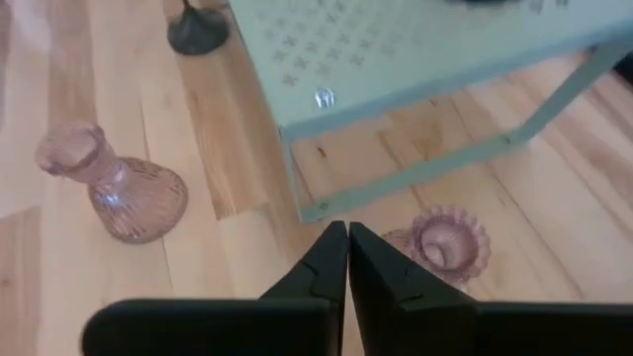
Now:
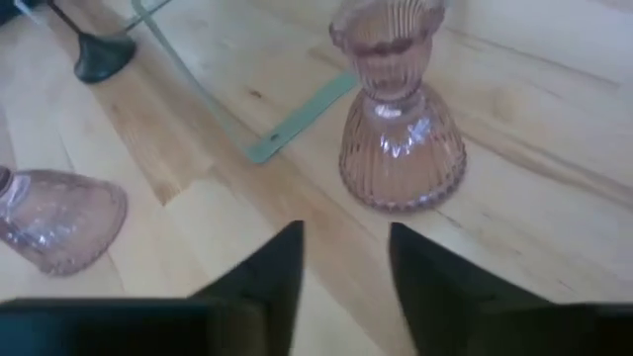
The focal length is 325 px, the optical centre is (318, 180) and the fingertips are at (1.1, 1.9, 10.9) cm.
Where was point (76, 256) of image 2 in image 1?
[138, 234]
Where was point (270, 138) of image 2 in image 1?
[320, 205]
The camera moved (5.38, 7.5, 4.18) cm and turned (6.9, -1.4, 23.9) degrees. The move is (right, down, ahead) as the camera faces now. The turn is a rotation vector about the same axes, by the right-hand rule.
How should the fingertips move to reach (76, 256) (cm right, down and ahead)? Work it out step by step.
Same point in image 1: (138, 234)
Lens distortion: small
Corrected for the turn = (138, 234) rotated by (-6.9, 1.4, -23.9) degrees = (187, 343)
Shift in x = 187 - 76 = 111 px
Pixels from centre = 187 - 318 = -131 px
Depth = (focal length × move right - pixels from centre × move ahead) / shift = (325 × 5.38 - (-131) × 4.18) / 111 = (1748.5 - (-547.58)) / 111 = 2296.08 / 111 = 20.7 cm
Right of the camera ≈ -15.6 cm
Down from the camera ≈ 4.9 cm
Offset = (right, down, depth) - fingertips = (-15.6, 4.9, 20.7) - (1.1, 1.9, 10.9) = (-16.7, 3.0, 9.8) cm
Between the fingers? no
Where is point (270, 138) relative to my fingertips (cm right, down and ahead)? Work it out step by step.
Same point in image 1: (320, 205)
Lens distortion: small
Corrected for the turn = (320, 205) rotated by (-6.9, 1.4, -23.9) degrees = (346, 239)
Shift in y = 239 - 138 = 101 px
Pixels from centre = 239 - 180 = 59 px
Depth = (focal length × move down - pixels from centre × move ahead) / shift = (325 × 7.5 - 59 × 4.18) / 101 = (2437.5 - 246.62) / 101 = 2190.88 / 101 = 21.7 cm
Right of the camera = (x - centre x) × depth / focal length = (270 - 318) × 21.7 / 325 = -3.2 cm
Down from the camera = (y - centre y) × depth / focal length = (138 - 180) × 21.7 / 325 = -2.8 cm
Offset = (right, down, depth) - fingertips = (-3.2, -2.8, 21.7) - (1.1, 1.9, 10.9) = (-4.3, -4.7, 10.8) cm
Between the fingers? no
